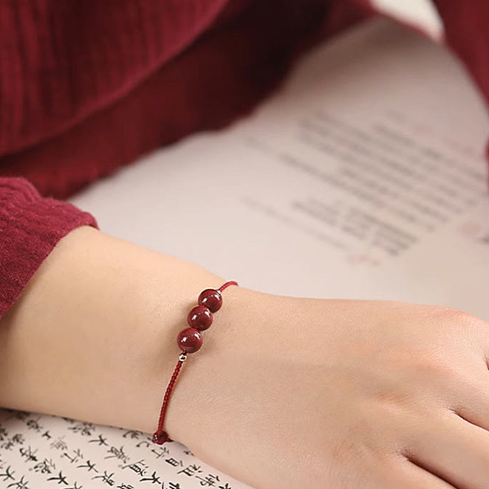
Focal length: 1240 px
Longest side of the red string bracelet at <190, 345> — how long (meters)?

0.054 metres

